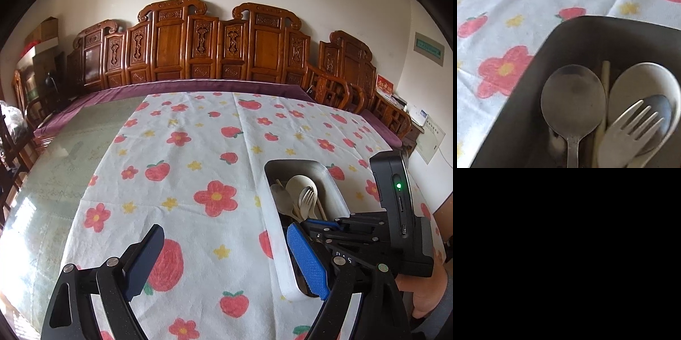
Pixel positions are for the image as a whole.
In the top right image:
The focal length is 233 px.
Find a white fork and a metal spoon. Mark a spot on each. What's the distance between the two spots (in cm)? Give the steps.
White fork: pixel (626, 135), depth ~ 14.0 cm
Metal spoon: pixel (573, 101), depth ~ 14.5 cm
Gap across the image ~ 3.9 cm
Depth gap = 14.5 - 14.0 = 0.5 cm
Distance = sqrt(gap across the image**2 + depth gap**2) = sqrt(3.9**2 + 0.5**2) = 3.9 cm
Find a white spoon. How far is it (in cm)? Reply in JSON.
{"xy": [648, 82], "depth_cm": 14.7}
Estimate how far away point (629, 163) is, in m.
0.137
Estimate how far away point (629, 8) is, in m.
0.238
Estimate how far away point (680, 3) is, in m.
0.231
